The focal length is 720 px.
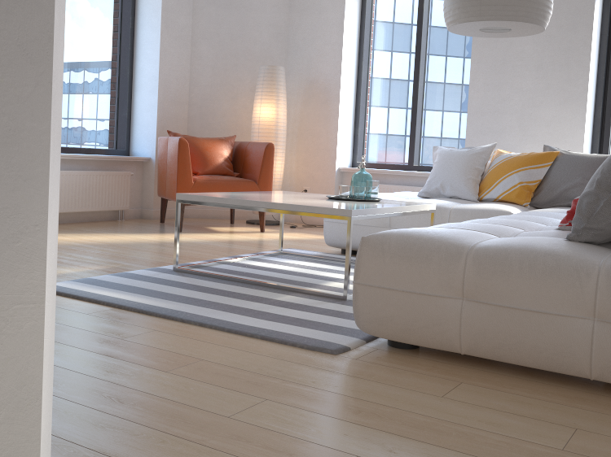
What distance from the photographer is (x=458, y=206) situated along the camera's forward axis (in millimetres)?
4746

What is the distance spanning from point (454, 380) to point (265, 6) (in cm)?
576

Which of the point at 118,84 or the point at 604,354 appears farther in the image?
the point at 118,84

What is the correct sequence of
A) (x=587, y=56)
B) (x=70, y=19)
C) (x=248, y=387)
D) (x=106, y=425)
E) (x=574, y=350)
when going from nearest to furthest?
(x=106, y=425) < (x=248, y=387) < (x=574, y=350) < (x=587, y=56) < (x=70, y=19)

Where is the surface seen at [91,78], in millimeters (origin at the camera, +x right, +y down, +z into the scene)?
(-2015, -1416, 6707)

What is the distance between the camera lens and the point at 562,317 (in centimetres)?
228

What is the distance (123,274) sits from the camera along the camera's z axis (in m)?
3.79

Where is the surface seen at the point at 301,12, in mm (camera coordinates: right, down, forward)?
(-37, -2203, 7287)

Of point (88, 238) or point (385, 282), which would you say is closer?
point (385, 282)

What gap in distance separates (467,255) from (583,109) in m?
4.08

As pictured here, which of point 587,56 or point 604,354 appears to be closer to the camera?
point 604,354

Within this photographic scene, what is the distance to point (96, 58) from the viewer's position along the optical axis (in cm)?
673

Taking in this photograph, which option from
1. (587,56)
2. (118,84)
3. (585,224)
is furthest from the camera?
(118,84)

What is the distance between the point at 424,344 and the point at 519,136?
4150 millimetres

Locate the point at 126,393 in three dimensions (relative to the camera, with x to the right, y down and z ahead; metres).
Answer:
(-0.50, 0.46, 2.01)

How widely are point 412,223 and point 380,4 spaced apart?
3388mm

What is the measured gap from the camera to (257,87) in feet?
22.9

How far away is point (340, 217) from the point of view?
11.3ft

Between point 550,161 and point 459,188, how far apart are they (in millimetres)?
642

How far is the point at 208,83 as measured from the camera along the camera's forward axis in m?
7.25

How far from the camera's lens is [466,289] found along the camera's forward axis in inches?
95.9

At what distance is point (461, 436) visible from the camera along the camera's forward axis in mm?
1852

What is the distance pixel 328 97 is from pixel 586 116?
2432 mm
